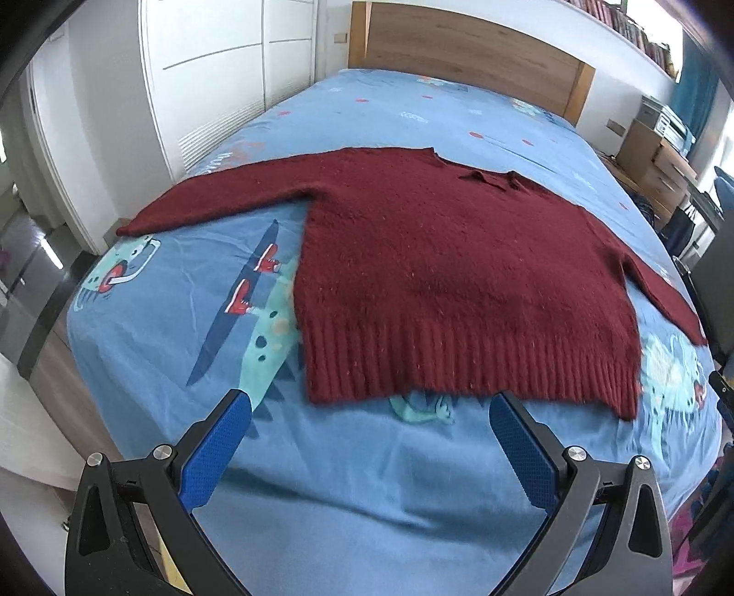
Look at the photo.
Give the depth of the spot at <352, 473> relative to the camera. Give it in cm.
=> Around 20.0 centimeters.
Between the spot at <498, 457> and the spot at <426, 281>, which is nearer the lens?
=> The spot at <498, 457>.
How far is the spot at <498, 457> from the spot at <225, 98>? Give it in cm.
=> Around 151.2 centimeters.
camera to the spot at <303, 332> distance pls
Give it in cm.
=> Around 25.5 centimeters.
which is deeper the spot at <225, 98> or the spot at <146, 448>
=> The spot at <225, 98>.
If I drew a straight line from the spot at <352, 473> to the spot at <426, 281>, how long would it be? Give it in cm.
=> Around 19.8 centimeters.
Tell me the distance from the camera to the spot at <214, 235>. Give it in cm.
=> Around 33.6 centimeters.
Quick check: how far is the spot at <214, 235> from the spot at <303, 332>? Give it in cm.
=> Around 21.1 centimeters.
